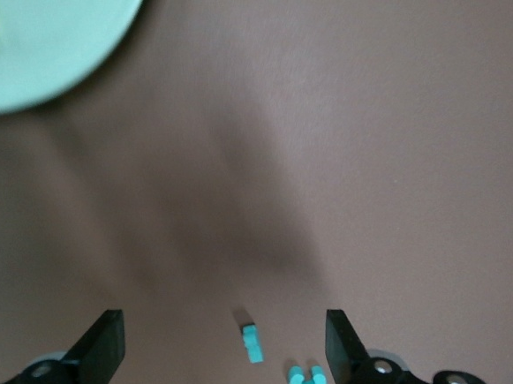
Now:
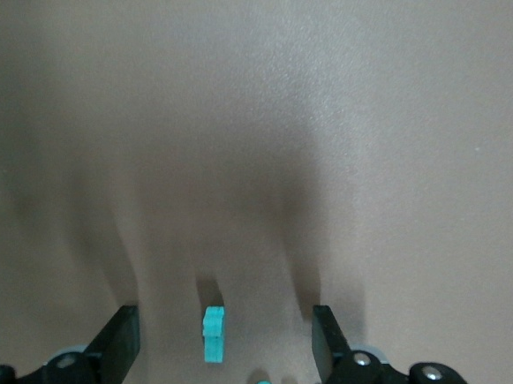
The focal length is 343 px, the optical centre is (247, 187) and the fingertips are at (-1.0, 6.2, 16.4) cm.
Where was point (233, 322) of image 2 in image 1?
[264, 332]
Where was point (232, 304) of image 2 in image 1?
[260, 322]
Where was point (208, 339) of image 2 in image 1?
[250, 348]
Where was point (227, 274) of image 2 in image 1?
[251, 303]
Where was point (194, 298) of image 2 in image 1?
[233, 324]
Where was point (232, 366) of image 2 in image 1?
[270, 361]
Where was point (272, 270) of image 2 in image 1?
[284, 292]
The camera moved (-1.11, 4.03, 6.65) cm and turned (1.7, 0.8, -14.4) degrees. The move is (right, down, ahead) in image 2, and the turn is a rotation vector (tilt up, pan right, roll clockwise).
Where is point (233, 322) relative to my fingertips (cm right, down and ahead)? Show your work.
Match in image 1: (264, 332)
Lens distortion: small
Without the rotation = (264, 332) rotated by (-1.7, -0.8, 14.4) degrees = (221, 343)
Parallax in y = 343 - 322 = 21 px
Pixels from centre = 343 - 187 = 156 px
Depth = (focal length * move down - pixels from centre * move ahead) / parallax = (343 * 4.03 - 156 * 6.65) / 21 = (1382.29 - 1037.4) / 21 = 344.89 / 21 = 16.4 cm
Right of the camera = (x - centre x) * depth / focal length = (233 - 247) * 16.4 / 343 = -0.7 cm
Down from the camera = (y - centre y) * depth / focal length = (322 - 187) * 16.4 / 343 = 6.5 cm
From the fingertips = (right, down, depth) - fingertips = (-0.7, 6.5, 16.4) - (-1.0, 6.2, 16.4) = (0.3, 0.3, 0.0) cm
Is that point where the fingertips would close? yes
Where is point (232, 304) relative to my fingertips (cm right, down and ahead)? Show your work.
Match in image 1: (260, 322)
Lens distortion: small
Without the rotation = (260, 322) rotated by (-1.7, -0.8, 14.4) degrees = (220, 332)
Parallax in y = 332 - 304 = 28 px
Pixels from centre = 332 - 187 = 145 px
Depth = (focal length * move down - pixels from centre * move ahead) / parallax = (343 * 4.03 - 145 * 6.65) / 28 = (1382.29 - 964.25) / 28 = 418.04 / 28 = 14.9 cm
Right of the camera = (x - centre x) * depth / focal length = (232 - 247) * 14.9 / 343 = -0.7 cm
Down from the camera = (y - centre y) * depth / focal length = (304 - 187) * 14.9 / 343 = 5.1 cm
From the fingertips = (right, down, depth) - fingertips = (-0.7, 5.1, 14.9) - (-1.0, 6.2, 16.4) = (0.3, -1.1, -1.5) cm
Is that point where the fingertips would close? maybe
